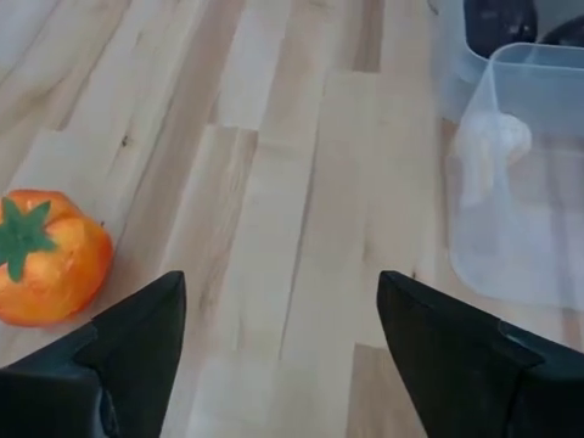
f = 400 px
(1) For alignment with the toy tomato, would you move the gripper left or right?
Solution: left
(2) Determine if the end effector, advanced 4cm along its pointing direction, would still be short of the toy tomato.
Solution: yes
